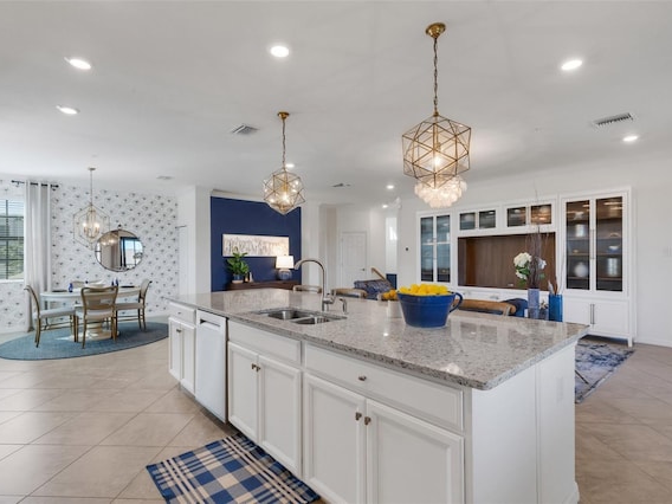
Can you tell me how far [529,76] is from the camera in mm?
2744

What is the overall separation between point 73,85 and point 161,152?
1815 millimetres

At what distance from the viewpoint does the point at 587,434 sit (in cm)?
257

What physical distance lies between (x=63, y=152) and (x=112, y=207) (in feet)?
8.64

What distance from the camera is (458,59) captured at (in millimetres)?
2484

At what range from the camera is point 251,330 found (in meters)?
2.26

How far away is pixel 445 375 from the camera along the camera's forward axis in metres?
1.23

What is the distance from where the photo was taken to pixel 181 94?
2.95m

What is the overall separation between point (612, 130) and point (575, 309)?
8.37 ft

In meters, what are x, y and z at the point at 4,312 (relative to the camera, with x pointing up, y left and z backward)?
(-1.03, 5.63, -5.88)

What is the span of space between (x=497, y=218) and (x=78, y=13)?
5.82 metres

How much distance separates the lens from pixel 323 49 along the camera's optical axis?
2.33 meters

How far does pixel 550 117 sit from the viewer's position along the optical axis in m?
3.58

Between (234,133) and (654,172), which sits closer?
(234,133)

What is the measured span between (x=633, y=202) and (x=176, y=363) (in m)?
6.09

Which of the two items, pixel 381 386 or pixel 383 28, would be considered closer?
pixel 381 386

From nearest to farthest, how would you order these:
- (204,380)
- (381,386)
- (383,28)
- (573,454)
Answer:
1. (381,386)
2. (573,454)
3. (383,28)
4. (204,380)

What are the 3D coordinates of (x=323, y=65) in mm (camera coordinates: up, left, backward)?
(1328, 92, -2540)

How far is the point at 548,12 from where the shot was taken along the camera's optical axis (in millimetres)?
2027

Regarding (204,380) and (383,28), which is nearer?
(383,28)

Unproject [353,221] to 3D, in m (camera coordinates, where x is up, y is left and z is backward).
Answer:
(0.85, -0.47, -10.06)

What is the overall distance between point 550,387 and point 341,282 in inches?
337

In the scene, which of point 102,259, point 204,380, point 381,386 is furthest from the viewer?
point 102,259
